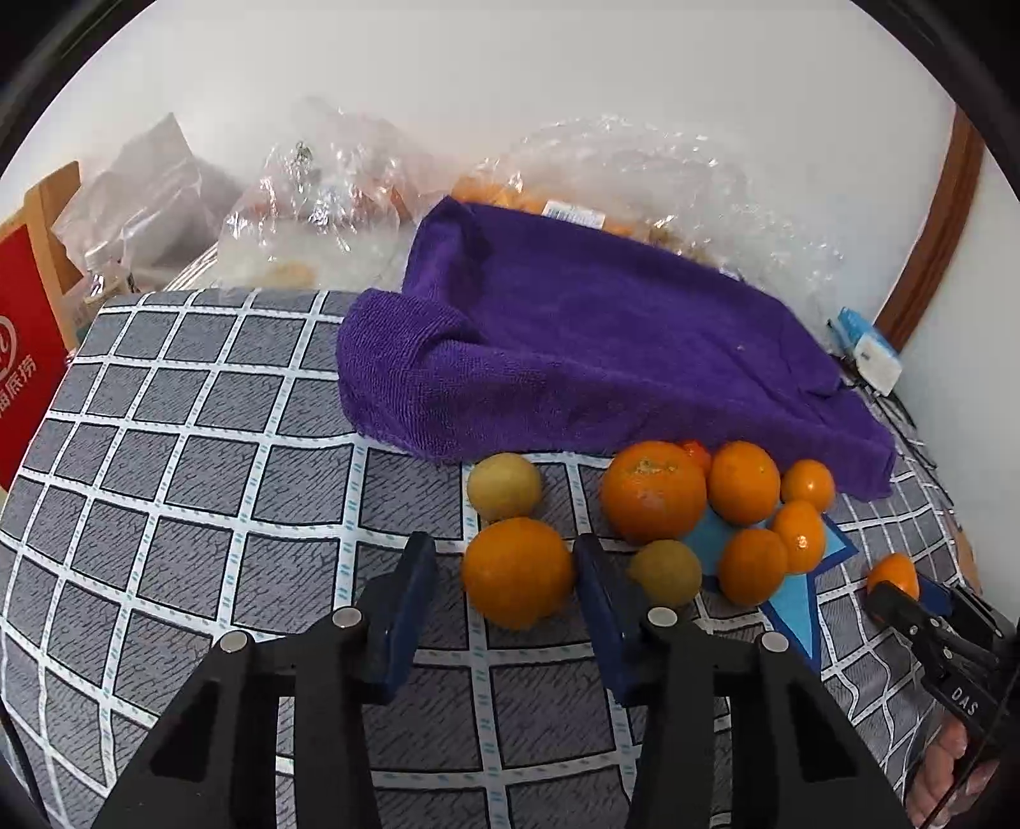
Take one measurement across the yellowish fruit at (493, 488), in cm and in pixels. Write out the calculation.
True size ≈ 2.6 cm
Edges: (467, 493), (542, 480)
Size in pixels = √((542 - 467)² + (493 - 480)²) = 76 px
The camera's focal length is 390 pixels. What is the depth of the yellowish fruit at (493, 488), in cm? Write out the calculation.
Distance = focal length × true size / size in pixels = 390 × 2.6 / 76 = 13.3 cm
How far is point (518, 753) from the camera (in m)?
0.086
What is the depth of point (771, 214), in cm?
31.7
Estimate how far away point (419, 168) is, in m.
0.264
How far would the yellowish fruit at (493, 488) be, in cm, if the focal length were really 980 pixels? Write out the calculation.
Distance = focal length × true size / size in pixels = 980 × 2.6 / 76 = 33.5 cm
